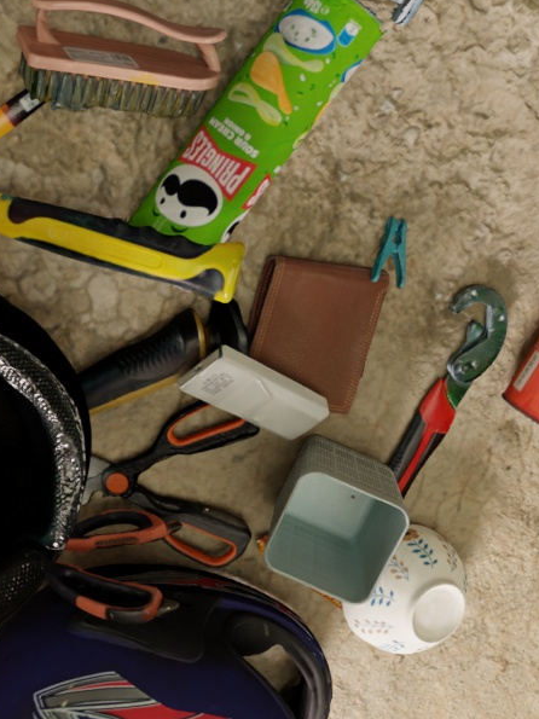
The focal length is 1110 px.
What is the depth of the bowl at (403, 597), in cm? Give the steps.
Endpoints: (451, 545), (366, 642)
Actual size ≈ 11.1 cm
Size in the image = √((451 − 366)² + (642 − 545)²) = 129 px
Distance from the camera = focal length × actual size ÷ size in the image = 1110 × 11.1 ÷ 129 = 95.5 cm
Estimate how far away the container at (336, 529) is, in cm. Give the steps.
Endpoints: (366, 455), (308, 587)
Actual size ≈ 11.6 cm
Size in the image = √((366 − 308)² + (587 − 455)²) = 144 px
Distance from the camera = focal length × actual size ÷ size in the image = 1110 × 11.6 ÷ 144 = 89.4 cm
